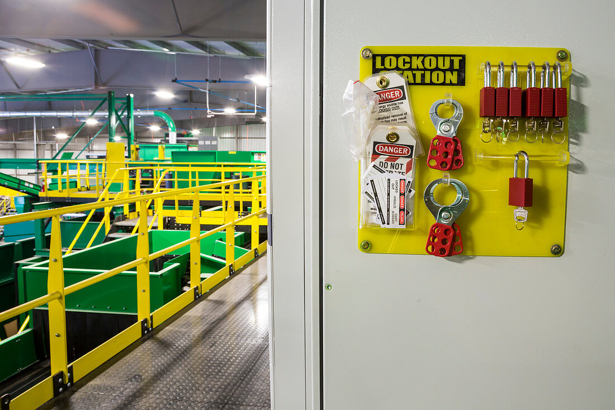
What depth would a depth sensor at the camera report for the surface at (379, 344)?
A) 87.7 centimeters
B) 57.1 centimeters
A
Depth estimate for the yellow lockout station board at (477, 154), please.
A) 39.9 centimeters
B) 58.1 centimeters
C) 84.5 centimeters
C
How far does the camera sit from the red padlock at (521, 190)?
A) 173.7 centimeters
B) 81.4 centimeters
B
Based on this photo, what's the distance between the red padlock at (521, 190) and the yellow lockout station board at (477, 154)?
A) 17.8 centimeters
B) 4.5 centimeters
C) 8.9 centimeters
C
